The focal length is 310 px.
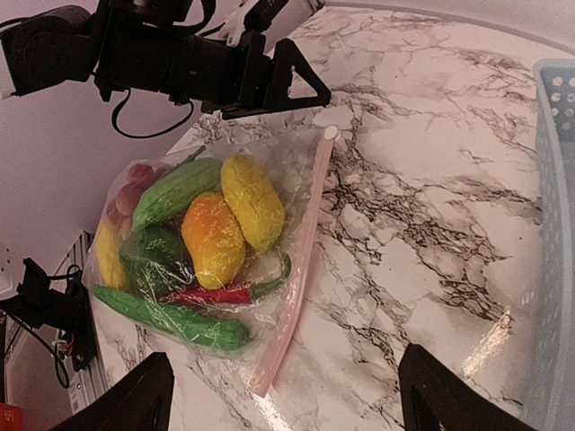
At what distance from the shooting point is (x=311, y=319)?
252 mm

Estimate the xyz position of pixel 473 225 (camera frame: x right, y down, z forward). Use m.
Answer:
(0.154, 0.010, 0.216)

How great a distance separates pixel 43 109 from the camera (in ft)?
1.40

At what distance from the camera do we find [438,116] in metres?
0.28

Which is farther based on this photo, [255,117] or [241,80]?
[255,117]

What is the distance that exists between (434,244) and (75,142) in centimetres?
60.8

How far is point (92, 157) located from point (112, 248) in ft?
0.99

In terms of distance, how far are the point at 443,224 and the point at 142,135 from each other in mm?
551

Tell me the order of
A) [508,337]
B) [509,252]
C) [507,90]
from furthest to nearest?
[507,90] → [509,252] → [508,337]

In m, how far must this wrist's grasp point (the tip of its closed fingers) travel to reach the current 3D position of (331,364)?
0.15

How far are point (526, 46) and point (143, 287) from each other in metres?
0.53

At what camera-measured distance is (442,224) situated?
0.23 metres

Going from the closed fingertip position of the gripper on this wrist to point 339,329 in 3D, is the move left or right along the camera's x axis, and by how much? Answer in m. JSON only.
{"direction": "right", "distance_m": 0.045}

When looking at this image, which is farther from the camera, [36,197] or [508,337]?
[36,197]

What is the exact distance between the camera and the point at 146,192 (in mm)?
330

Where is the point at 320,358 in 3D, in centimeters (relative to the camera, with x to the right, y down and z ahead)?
(3.2, 11.8, 23.0)

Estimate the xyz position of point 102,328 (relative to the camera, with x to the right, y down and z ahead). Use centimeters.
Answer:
(-27.1, 17.5, 39.6)

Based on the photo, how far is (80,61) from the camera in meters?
0.18

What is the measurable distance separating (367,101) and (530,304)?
275mm

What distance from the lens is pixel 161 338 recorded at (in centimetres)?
32.7

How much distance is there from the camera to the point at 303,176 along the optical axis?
1.101 feet

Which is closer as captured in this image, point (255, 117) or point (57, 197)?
point (255, 117)

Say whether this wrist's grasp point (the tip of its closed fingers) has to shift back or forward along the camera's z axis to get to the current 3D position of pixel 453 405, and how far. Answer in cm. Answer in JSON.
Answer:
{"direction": "back", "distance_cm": 3.4}

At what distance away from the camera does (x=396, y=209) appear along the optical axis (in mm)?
259

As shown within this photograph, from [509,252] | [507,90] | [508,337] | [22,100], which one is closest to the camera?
[508,337]

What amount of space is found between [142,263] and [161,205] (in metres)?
0.07

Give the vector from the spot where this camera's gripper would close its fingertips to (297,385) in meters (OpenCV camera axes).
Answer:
(0.012, 0.090, 0.133)
